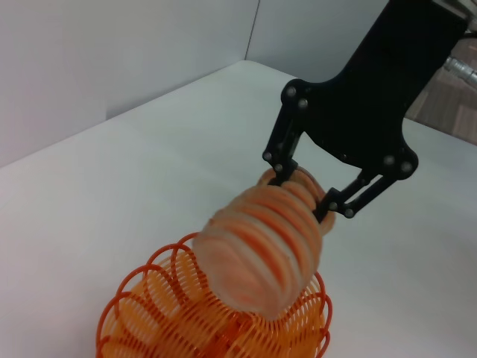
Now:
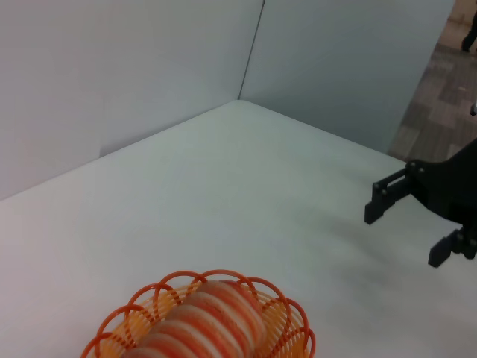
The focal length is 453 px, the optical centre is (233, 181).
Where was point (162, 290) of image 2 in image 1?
[180, 250]
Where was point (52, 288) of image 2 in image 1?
[68, 250]
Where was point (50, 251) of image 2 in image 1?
[63, 215]
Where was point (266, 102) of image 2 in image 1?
[273, 62]
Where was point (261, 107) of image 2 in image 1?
[268, 68]
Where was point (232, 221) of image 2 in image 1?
[243, 182]
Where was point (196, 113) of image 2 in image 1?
[202, 75]
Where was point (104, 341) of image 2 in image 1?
[123, 300]
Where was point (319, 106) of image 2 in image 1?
[328, 65]
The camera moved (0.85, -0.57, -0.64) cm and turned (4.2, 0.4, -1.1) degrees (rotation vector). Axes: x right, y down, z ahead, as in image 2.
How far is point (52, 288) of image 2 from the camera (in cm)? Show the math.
Match in image 1: (68, 250)
Lens distortion: small
Corrected for the turn = (68, 250) rotated by (-4.2, -0.4, 1.1) degrees = (60, 281)
Disparity in x = 60 - 52 = 8 px, too small to triangulate
Depth by eye ~ 36.2 cm
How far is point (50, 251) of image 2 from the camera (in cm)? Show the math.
Match in image 1: (63, 215)
Lens distortion: small
Corrected for the turn = (63, 215) rotated by (-4.2, -0.4, 1.1) degrees = (57, 245)
Disparity in x = 57 - 50 = 7 px, too small to triangulate
Depth by eye ~ 39.6 cm
